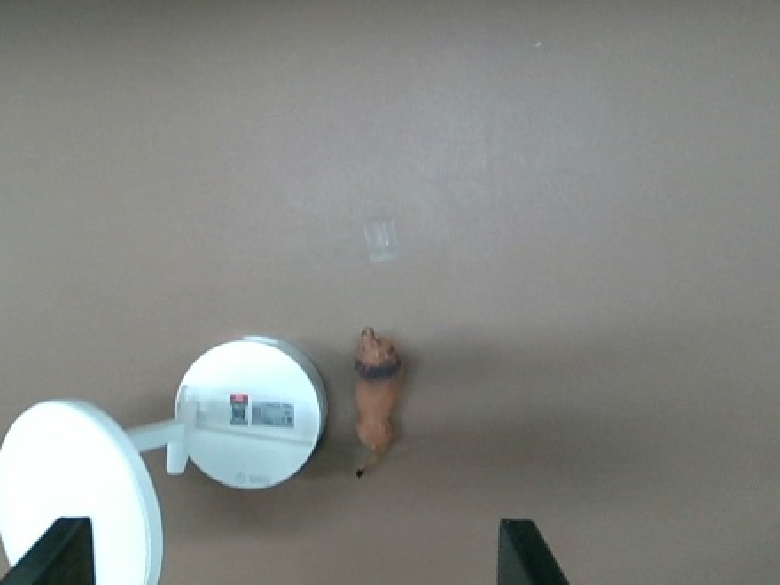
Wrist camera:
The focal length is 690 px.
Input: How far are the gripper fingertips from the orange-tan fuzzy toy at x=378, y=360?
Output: Around 32.1 centimetres, I'd say.
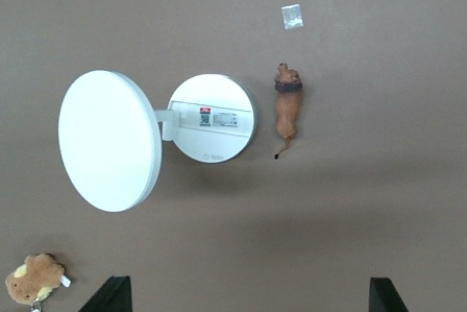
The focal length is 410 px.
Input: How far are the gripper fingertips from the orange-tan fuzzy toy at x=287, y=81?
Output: Around 33.5 centimetres, I'd say.
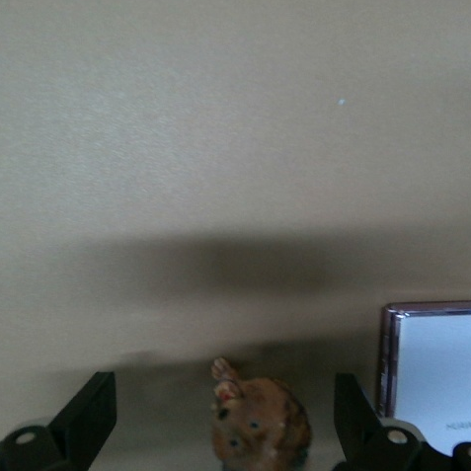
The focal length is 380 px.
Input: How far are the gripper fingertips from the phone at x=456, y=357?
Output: Around 11.5 centimetres, I'd say.
